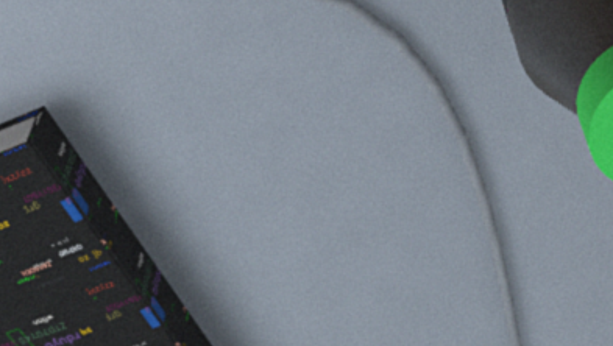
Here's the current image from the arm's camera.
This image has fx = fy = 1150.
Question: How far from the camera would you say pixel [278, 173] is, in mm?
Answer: 410mm from the camera.

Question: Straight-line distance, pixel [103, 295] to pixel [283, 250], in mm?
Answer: approx 67mm

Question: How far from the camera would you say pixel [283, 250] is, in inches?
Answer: About 16.9in.

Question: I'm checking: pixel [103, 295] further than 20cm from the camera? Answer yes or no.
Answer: Yes.

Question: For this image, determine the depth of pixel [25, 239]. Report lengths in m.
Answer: Roughly 0.400m from the viewpoint.

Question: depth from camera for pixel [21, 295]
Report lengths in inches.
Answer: Its depth is about 16.3in.

